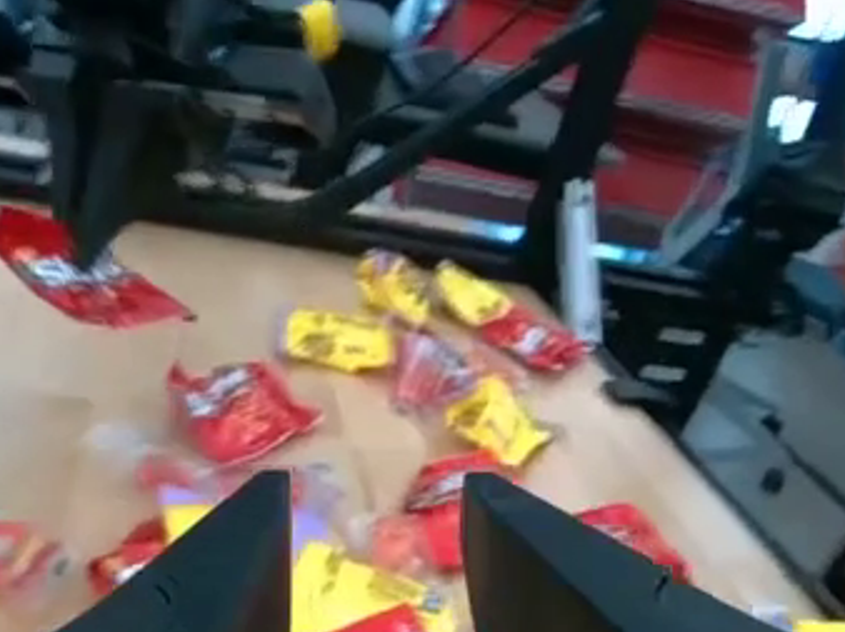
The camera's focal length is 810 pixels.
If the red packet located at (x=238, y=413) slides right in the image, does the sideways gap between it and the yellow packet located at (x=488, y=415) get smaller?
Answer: yes
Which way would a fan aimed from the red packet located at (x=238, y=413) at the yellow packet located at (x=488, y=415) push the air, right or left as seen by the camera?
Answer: right
